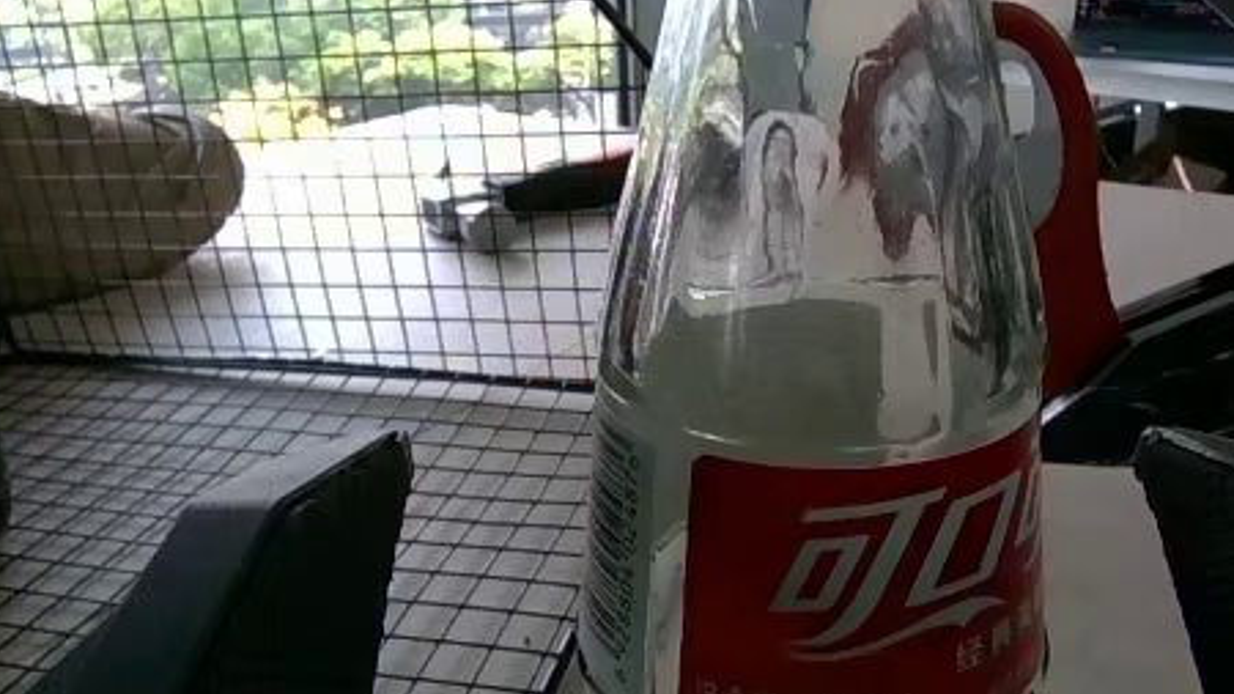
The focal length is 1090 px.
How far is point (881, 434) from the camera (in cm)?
10.7
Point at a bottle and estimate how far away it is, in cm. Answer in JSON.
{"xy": [813, 445], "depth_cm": 10.7}
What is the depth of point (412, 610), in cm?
25.5
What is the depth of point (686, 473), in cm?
11.2
